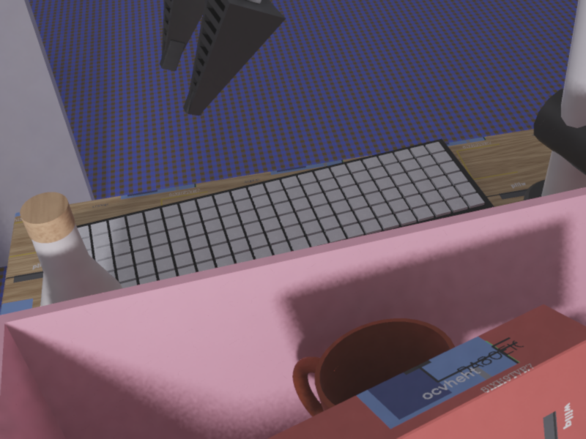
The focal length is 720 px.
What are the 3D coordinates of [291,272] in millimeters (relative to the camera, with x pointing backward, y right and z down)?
(-431, -1, 32)

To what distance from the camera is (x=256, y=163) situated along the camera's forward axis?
2.296 metres

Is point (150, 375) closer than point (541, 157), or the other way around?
point (150, 375)

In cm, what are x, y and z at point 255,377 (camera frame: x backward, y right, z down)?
(-49.2, -2.6, 10.7)

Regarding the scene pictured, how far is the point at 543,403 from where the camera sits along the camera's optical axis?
35.0 centimetres

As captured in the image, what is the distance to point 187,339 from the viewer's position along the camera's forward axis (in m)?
0.448

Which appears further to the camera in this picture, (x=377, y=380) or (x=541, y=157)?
(x=541, y=157)

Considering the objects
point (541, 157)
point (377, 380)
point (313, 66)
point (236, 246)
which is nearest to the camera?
point (377, 380)

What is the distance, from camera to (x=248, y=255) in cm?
71.4

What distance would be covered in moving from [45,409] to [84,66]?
254.0 centimetres

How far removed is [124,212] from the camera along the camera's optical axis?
0.798 m

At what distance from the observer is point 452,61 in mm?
2662

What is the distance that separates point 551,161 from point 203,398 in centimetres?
40.0

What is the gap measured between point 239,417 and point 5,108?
4.579ft

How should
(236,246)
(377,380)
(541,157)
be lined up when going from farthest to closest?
1. (541,157)
2. (236,246)
3. (377,380)

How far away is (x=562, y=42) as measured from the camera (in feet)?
8.909

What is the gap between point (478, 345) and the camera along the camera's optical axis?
36.5cm

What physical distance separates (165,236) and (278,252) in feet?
0.395

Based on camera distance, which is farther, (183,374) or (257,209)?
(257,209)

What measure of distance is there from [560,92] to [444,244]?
289 mm

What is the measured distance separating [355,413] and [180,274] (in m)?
0.392

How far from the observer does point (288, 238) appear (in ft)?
2.389

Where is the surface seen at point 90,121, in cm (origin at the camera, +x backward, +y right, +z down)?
(-252.1, -70.5, -34.0)
